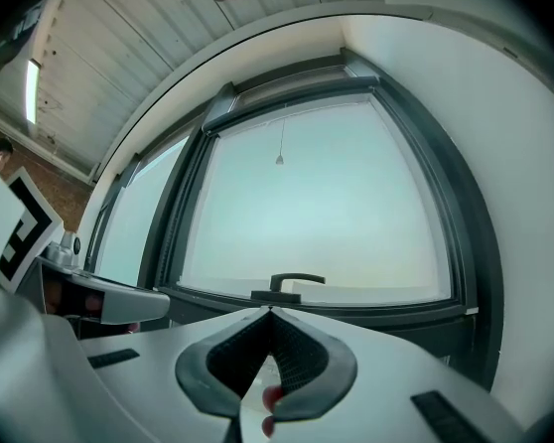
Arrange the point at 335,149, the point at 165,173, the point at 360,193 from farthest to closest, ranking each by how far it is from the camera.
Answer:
the point at 165,173, the point at 335,149, the point at 360,193

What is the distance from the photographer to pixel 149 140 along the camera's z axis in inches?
55.64

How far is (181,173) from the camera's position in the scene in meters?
0.56

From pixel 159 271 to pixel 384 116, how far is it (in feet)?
3.16

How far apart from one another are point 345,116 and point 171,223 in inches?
31.08

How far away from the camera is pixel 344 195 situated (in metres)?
0.39

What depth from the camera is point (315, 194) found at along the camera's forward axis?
41.9 centimetres

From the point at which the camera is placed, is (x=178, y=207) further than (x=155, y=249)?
Yes

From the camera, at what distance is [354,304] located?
26.0 cm

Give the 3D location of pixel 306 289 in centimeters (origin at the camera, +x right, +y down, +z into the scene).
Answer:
(6.8, 15.4, 31.7)

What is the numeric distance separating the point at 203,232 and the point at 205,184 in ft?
0.79

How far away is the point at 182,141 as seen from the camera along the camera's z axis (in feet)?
3.24

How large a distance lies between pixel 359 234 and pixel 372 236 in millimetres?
31

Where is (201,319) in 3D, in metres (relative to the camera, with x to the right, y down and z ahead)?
(-0.192, 0.245, 0.305)

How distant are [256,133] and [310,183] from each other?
16.41 inches

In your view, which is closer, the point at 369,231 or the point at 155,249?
the point at 369,231

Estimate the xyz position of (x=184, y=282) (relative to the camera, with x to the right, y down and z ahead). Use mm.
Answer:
(-328, 212, 447)

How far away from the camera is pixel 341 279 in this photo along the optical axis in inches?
12.02

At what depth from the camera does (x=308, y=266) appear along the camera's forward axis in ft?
1.12

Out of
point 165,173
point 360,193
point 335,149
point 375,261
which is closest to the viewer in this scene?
point 375,261

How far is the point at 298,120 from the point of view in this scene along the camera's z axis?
1.958 ft

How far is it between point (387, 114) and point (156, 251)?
0.94 metres

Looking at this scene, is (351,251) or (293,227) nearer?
(351,251)
